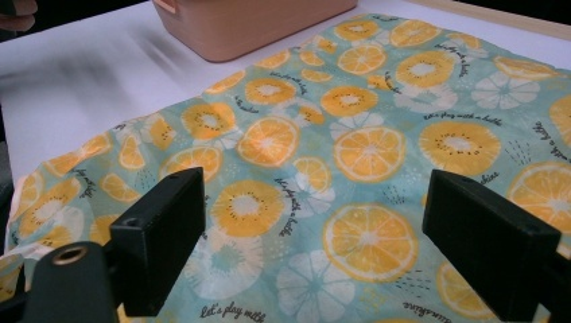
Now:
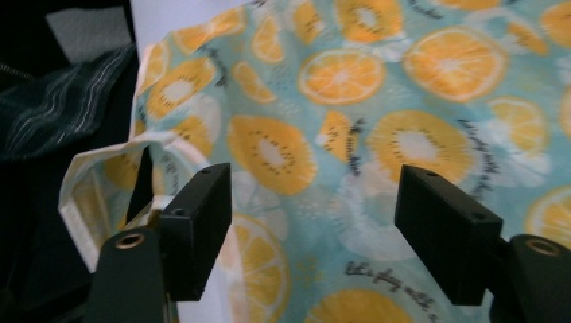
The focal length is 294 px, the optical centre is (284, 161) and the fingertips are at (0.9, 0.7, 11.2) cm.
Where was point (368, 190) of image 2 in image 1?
[214, 247]
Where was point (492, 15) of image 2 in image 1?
[289, 103]
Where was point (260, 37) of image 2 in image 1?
[125, 151]
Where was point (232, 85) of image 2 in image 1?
[97, 194]
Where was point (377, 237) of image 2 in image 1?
[223, 281]
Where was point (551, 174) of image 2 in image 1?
[335, 200]
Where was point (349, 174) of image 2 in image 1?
[200, 239]
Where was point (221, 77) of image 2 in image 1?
[85, 189]
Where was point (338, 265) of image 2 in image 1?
[195, 312]
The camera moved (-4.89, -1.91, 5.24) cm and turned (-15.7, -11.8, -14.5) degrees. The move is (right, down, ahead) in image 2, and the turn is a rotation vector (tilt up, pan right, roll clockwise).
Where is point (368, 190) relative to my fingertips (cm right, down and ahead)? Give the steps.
In image 1: (214, 247)
Lens distortion: small
With the camera's turn undone = (214, 247) rotated by (15.7, 11.8, 14.5) degrees = (269, 152)
Parallax in x = 269 - 368 = -99 px
Pixels from centre = 269 - 284 = -15 px
Depth = (focal length * move right - pixels from centre * move ahead) / parallax = (294 * (-4.89) - (-15) * 5.24) / (-99) = (-1437.66 - (-78.6)) / (-99) = -1359.06 / (-99) = 13.7 cm
Right of the camera = (x - centre x) * depth / focal length = (368 - 284) * 13.7 / 294 = 3.9 cm
Down from the camera = (y - centre y) * depth / focal length = (190 - 161) * 13.7 / 294 = 1.4 cm
Offset = (right, down, depth) - fingertips = (3.9, 1.4, 13.7) - (0.9, 0.7, 11.2) = (3.0, 0.7, 2.5) cm
Is that point where the fingertips would close? no
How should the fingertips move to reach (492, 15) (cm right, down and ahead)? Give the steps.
In image 1: (289, 103)
Lens distortion: small
With the camera's turn undone = (289, 103) rotated by (15.7, 11.8, 14.5) degrees = (382, 21)
Parallax in x = 382 - 492 = -110 px
Pixels from centre = 382 - 284 = 98 px
Depth = (focal length * move right - pixels from centre * move ahead) / parallax = (294 * (-4.89) - 98 * 5.24) / (-110) = (-1437.66 - 513.52) / (-110) = -1951.18 / (-110) = 17.7 cm
Right of the camera = (x - centre x) * depth / focal length = (492 - 284) * 17.7 / 294 = 12.5 cm
Down from the camera = (y - centre y) * depth / focal length = (15 - 161) * 17.7 / 294 = -8.8 cm
Offset = (right, down, depth) - fingertips = (12.5, -8.8, 17.7) - (0.9, 0.7, 11.2) = (11.6, -9.5, 6.5) cm
Is that point where the fingertips would close? no
